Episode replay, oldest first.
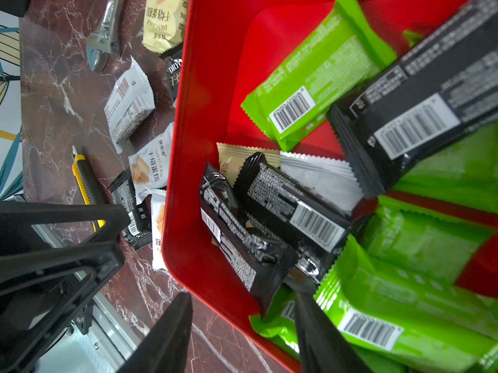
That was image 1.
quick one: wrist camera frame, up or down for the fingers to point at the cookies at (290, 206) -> Up.
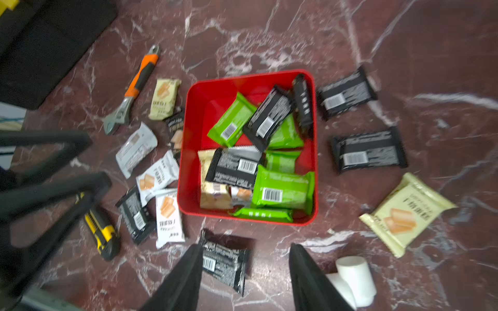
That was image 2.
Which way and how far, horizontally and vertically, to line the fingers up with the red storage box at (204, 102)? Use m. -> 0.074 m to the left, 0.023 m up.
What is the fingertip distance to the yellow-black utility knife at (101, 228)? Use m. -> 0.354 m.
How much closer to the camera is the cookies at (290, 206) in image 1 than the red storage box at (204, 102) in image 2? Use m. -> 0.189 m.
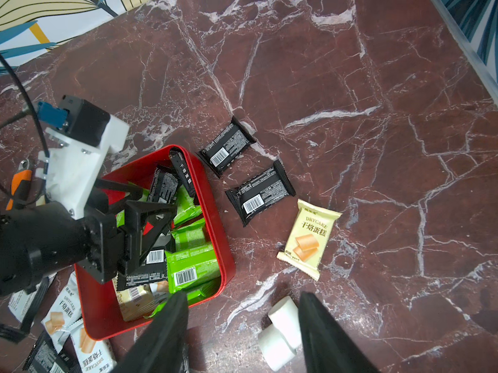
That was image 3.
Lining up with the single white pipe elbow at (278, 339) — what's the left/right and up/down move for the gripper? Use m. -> 0.040 m to the right, 0.164 m down.
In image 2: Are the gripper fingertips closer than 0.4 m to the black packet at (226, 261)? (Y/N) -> Y.
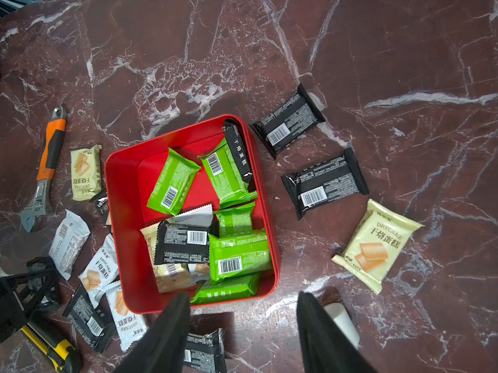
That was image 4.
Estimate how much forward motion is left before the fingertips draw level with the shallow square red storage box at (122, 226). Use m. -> 0.153 m.
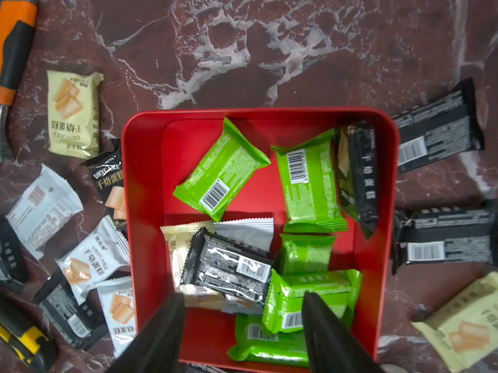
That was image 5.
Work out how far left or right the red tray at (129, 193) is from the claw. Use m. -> 0.086 m to the left.
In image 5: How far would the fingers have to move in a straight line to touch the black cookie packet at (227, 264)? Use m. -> 0.092 m.
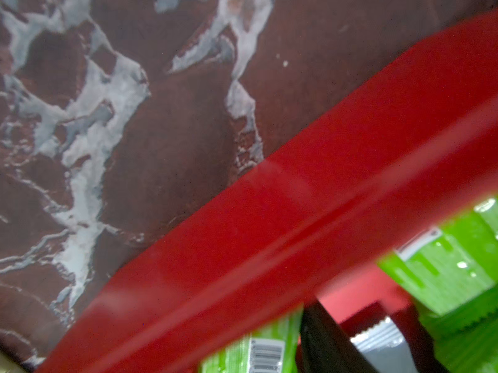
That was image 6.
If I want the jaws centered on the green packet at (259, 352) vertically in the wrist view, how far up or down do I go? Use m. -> 0.009 m down.
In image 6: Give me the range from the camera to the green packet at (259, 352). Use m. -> 0.087 m.
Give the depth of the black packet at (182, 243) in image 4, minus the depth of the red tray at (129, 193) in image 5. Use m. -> 0.103 m.
